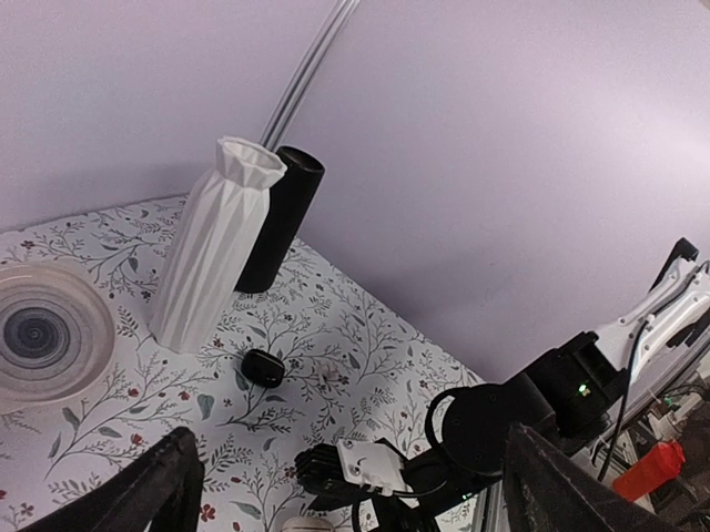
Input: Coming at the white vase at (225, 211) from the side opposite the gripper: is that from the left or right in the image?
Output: left
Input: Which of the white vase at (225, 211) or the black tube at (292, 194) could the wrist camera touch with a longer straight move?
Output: the black tube
